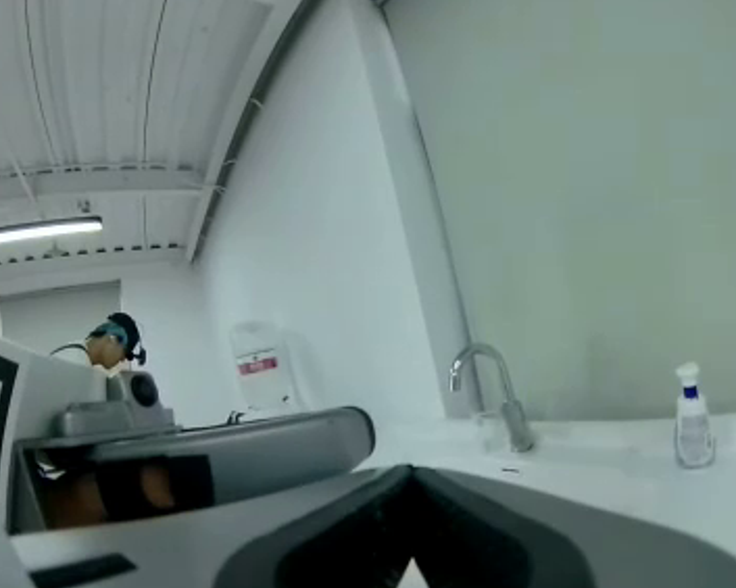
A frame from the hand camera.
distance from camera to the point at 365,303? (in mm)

I'd estimate 1103 mm.

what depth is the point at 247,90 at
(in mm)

The point at 247,90 sits about 1730 mm away.

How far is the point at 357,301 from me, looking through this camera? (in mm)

It's about 1142 mm away.

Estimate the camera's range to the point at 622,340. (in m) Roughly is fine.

The depth is 0.56 m.

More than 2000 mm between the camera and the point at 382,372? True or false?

False.

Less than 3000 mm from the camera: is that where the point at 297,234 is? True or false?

True.

